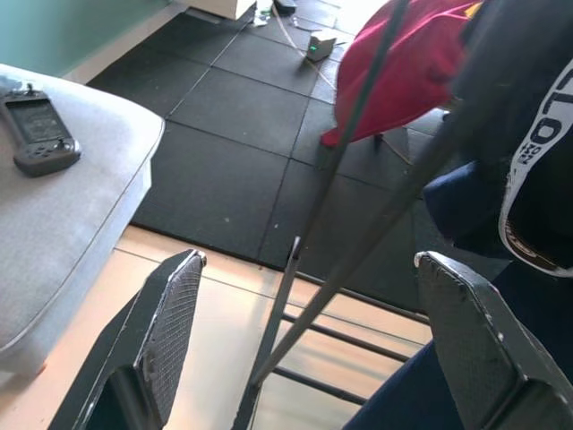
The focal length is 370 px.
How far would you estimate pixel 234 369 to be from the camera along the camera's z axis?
744 millimetres

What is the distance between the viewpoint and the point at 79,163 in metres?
0.575

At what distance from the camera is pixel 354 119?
21.30 inches

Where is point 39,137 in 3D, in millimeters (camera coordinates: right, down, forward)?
(-383, -116, 554)

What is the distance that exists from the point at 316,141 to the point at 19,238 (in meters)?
1.016

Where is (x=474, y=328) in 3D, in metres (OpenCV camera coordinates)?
(0.041, 0.026, 0.079)

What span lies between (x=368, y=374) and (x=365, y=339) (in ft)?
0.255

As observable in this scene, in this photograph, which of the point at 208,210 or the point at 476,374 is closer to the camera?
the point at 476,374

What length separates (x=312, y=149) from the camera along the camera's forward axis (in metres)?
1.290

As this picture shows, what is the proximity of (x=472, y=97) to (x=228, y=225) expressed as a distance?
85.2 centimetres

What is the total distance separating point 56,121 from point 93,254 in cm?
22.6

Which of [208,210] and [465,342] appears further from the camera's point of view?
[208,210]

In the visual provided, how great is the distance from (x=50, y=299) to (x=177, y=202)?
21.83 inches

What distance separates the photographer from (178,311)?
0.290ft

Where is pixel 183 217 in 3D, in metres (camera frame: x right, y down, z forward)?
(-0.280, 0.012, 0.969)

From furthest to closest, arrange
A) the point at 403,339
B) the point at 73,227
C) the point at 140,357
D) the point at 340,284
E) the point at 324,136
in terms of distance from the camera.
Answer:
1. the point at 324,136
2. the point at 403,339
3. the point at 73,227
4. the point at 340,284
5. the point at 140,357

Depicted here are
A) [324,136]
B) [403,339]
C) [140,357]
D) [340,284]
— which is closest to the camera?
[140,357]

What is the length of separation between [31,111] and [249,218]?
0.557 meters

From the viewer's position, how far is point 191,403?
687 millimetres

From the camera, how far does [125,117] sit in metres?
0.686

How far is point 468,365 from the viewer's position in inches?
3.14

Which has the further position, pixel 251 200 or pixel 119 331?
pixel 251 200

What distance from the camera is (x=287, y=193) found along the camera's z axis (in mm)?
1111
